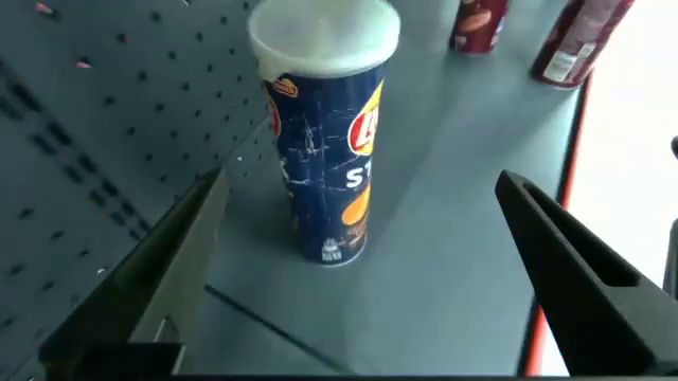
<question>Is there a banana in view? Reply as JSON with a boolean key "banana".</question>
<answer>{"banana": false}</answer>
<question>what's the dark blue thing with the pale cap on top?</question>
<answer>a Lay's Stax chip canister</answer>
<question>Would you say pixel (291,155) is behind pixel (458,72), depth-wise, from the camera's view? (yes/no)</question>
<answer>no</answer>
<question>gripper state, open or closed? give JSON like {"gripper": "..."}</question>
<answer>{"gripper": "open"}</answer>
<question>i need the depth for pixel (429,122)</question>
<answer>429 mm from the camera.</answer>
<question>how much deeper in the frame is pixel (299,173) than the can located at (322,138)</question>
<answer>Around 31 mm deeper.</answer>
